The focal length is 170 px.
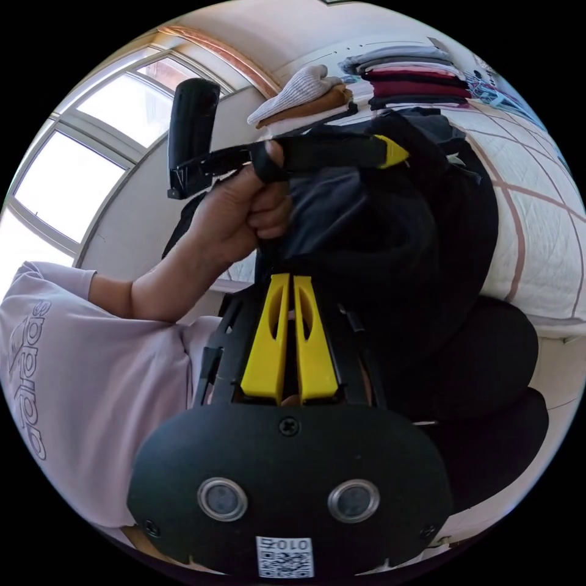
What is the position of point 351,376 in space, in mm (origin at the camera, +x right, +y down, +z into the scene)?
(24, 32, 64)

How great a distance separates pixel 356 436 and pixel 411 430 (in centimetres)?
2.2

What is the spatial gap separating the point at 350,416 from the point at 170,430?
6.2 cm

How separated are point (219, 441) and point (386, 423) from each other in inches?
2.15

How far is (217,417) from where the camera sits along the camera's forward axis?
0.045m

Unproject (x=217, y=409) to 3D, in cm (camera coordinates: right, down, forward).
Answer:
(-2.6, 3.7, 4.8)

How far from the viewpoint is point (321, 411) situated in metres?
0.049

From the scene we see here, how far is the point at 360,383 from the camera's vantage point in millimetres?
62

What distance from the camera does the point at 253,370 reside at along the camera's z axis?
66 millimetres

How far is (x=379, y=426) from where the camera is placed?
0.043 metres

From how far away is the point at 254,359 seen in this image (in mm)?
70

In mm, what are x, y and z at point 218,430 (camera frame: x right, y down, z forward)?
(-24, 42, 42)

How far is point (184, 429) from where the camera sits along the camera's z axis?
0.132ft

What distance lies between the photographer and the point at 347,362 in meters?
0.069

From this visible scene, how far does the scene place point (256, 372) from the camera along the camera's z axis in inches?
2.59
